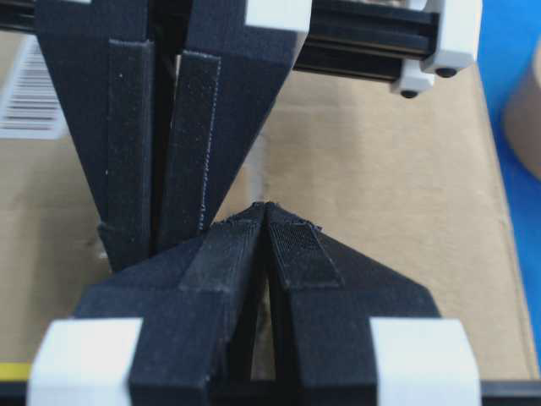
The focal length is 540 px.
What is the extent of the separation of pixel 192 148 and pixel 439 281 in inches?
4.04

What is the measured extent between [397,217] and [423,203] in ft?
0.04

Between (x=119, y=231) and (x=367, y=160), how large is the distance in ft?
0.35

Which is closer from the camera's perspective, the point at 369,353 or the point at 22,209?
the point at 369,353

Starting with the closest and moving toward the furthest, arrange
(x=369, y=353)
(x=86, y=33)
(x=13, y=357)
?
1. (x=369, y=353)
2. (x=86, y=33)
3. (x=13, y=357)

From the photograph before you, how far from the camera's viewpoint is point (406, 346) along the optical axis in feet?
0.21

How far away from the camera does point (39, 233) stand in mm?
179

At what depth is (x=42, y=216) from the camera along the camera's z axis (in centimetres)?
18.2

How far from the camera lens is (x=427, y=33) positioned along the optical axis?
11.4 centimetres

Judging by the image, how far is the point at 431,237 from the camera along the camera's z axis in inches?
6.97

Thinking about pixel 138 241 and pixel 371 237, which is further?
pixel 371 237

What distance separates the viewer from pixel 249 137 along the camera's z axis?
0.332ft

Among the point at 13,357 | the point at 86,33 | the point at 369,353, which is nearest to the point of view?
the point at 369,353

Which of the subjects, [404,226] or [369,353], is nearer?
[369,353]

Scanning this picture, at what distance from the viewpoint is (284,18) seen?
0.09 metres

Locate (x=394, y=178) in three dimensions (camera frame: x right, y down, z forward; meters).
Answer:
(0.047, -0.007, 0.188)

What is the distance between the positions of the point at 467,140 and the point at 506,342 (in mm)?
74

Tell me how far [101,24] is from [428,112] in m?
0.14

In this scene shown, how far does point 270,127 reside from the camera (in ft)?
0.65

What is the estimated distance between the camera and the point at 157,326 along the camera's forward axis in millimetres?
67

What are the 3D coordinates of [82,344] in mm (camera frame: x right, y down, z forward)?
(-21, 17, 64)

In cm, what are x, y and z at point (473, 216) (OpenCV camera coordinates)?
(7.2, 0.6, 18.2)
